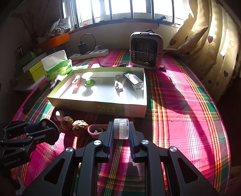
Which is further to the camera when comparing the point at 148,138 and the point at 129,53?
the point at 129,53

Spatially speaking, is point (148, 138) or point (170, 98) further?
point (170, 98)

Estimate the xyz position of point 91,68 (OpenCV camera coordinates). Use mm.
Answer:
(-92, -105, 277)

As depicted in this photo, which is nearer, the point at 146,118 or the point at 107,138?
the point at 107,138

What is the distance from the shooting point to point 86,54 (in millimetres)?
470

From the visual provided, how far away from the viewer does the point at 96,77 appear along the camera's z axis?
294 millimetres

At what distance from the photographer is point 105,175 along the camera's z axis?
0.349 ft

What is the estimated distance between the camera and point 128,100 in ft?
0.689

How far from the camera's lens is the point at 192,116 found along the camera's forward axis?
0.523 feet

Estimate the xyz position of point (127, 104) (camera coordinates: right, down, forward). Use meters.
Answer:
(0.012, 0.006, 0.154)

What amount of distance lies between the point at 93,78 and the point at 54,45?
0.505 m

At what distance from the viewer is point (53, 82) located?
1.018 feet

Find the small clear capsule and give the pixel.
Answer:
(121,130)

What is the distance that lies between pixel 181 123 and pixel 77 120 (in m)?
0.201

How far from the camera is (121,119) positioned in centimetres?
11.8

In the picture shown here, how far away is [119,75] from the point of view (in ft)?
0.913

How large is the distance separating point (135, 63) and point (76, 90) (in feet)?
0.733

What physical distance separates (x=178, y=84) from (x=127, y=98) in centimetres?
17.3
